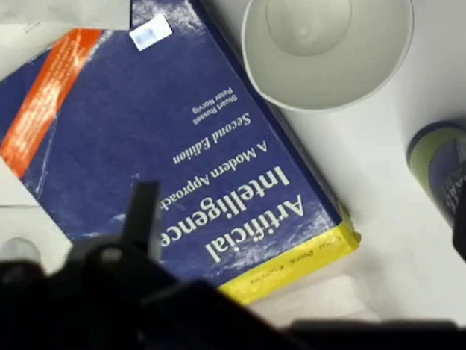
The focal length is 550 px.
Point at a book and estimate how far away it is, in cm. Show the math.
Position in the image: (140, 115)
Edge pixels: (70, 32), (252, 302)
Size in pixels = sqrt((252 - 70)**2 + (302 - 32)**2) = 326 px
Real size ~ 24.1 cm
Depth = focal length * real size / size in pixels = 550 * 24.1 / 326 = 40.7 cm
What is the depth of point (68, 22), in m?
0.363
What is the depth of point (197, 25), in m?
0.360
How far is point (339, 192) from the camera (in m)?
0.437
